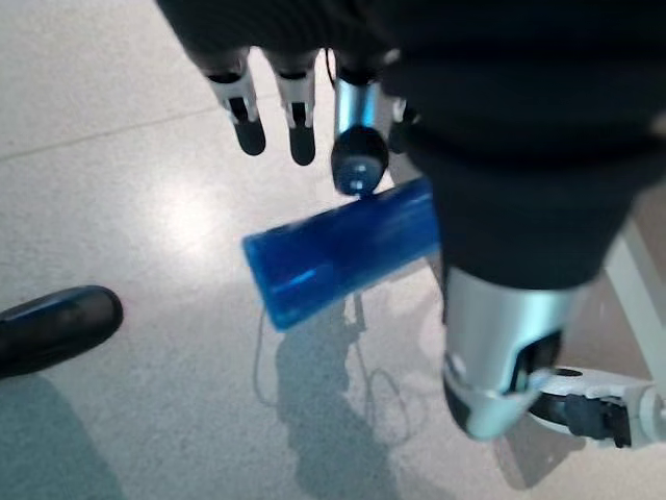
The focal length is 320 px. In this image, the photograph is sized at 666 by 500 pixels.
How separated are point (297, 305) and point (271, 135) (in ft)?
1.285

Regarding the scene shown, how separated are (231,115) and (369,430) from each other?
408 mm

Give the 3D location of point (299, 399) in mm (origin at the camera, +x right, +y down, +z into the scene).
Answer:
(-51, 163, 408)

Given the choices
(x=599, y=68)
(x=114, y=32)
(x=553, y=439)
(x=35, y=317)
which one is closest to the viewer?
(x=599, y=68)

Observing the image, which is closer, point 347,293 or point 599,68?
point 599,68

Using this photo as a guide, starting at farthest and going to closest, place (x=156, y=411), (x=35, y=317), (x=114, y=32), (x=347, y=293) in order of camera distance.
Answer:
1. (x=114, y=32)
2. (x=156, y=411)
3. (x=35, y=317)
4. (x=347, y=293)

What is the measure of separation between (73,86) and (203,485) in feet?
1.577

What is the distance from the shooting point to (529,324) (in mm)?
67

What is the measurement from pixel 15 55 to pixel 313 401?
536 mm

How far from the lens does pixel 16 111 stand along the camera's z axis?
0.360 metres

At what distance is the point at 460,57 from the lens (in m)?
0.052

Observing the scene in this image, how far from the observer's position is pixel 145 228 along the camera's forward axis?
38.4 cm

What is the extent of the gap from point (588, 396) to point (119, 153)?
605 millimetres

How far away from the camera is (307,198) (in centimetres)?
45.0

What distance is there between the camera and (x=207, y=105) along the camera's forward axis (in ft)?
1.395

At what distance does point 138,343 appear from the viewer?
366 millimetres

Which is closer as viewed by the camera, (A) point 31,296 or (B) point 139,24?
(A) point 31,296

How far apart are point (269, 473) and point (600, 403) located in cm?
38.1

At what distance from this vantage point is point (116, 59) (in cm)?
39.9

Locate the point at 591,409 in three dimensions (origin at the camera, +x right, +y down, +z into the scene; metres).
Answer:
(0.276, 0.155, 0.359)

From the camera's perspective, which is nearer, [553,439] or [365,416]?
[365,416]

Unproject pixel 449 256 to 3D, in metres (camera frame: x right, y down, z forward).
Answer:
(0.024, -0.003, 0.073)

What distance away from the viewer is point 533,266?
61 mm
